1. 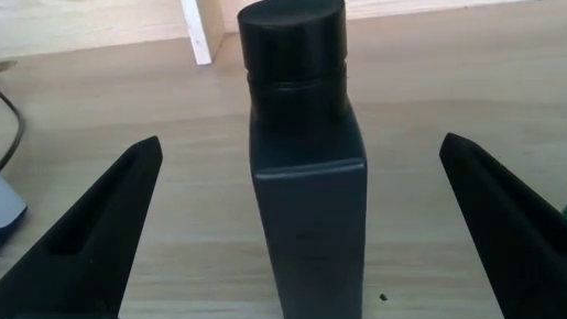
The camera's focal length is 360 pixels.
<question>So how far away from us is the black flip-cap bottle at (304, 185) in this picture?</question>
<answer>Roughly 10.4 centimeters from the viewpoint.</answer>
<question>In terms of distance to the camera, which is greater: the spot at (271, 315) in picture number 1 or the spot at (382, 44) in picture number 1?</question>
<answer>The spot at (382, 44) in picture number 1 is further.</answer>
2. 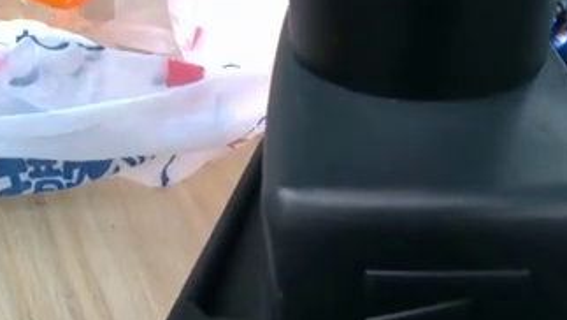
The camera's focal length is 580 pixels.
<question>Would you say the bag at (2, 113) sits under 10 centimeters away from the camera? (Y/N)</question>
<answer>N</answer>
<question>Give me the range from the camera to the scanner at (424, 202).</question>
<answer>It's 5.3 centimeters away.</answer>
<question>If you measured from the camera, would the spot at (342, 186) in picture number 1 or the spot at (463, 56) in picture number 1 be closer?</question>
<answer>Pretty sure it's the spot at (342, 186) in picture number 1.</answer>
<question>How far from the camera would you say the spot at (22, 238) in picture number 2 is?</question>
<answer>21.7 centimeters.</answer>
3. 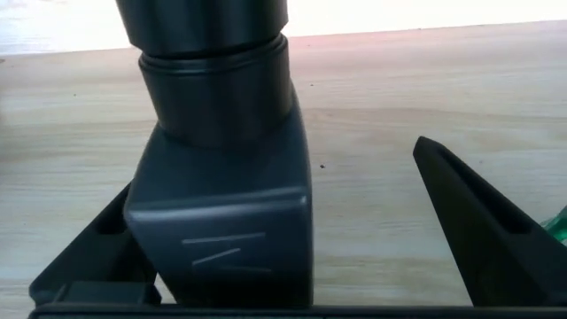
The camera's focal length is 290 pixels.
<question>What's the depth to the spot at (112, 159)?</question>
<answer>Estimated at 24.1 centimeters.</answer>
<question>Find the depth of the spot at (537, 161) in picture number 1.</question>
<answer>25.4 centimeters.</answer>
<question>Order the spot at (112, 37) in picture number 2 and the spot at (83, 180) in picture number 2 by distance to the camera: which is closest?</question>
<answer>That's the spot at (83, 180) in picture number 2.</answer>
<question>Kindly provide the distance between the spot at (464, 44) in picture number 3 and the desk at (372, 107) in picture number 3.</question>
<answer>Around 20.8 centimeters, point to point.</answer>
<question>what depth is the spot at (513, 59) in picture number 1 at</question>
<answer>The depth is 36.3 centimeters.</answer>
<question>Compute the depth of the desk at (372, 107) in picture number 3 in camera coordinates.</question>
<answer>Somewhere near 27.9 centimeters.</answer>
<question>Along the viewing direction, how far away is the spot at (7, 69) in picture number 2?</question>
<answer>The depth is 18.9 centimeters.</answer>
